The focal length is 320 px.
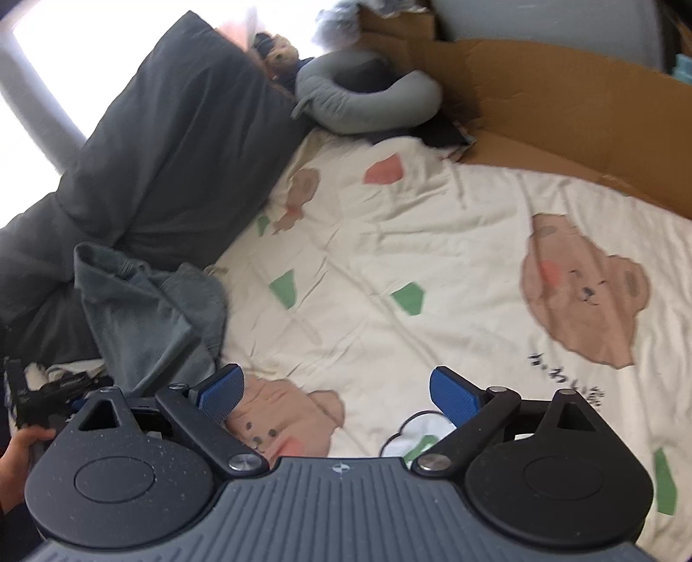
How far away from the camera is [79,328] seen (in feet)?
1.64

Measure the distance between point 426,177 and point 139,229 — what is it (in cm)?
54.5

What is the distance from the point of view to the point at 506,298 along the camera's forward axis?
0.34 meters

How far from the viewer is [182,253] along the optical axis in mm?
585

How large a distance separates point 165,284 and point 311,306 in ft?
0.86

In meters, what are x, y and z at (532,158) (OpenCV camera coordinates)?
(0.347, -0.244, 0.478)

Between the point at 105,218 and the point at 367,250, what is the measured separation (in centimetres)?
50.7

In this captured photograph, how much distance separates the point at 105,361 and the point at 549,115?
36.83 inches

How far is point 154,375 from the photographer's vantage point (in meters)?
0.41

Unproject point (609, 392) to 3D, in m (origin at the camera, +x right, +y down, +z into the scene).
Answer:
(0.268, 0.102, 0.226)

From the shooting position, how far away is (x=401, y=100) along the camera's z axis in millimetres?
504

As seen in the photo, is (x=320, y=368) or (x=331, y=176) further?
(x=331, y=176)

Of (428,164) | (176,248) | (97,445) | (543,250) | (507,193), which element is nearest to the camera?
(97,445)

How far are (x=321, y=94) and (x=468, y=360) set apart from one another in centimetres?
52.0

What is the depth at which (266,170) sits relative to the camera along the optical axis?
597 mm

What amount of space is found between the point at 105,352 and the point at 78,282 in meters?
0.14

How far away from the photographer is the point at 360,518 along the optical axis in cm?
4.2

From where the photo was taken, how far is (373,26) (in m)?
0.51

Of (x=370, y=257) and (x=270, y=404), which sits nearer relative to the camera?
(x=270, y=404)

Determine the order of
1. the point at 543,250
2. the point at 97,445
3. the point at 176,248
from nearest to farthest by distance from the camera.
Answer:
1. the point at 97,445
2. the point at 543,250
3. the point at 176,248

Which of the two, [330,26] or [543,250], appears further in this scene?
[330,26]

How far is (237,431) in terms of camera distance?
0.38 meters

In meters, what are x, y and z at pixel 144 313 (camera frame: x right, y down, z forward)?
(-0.326, 0.037, 0.453)
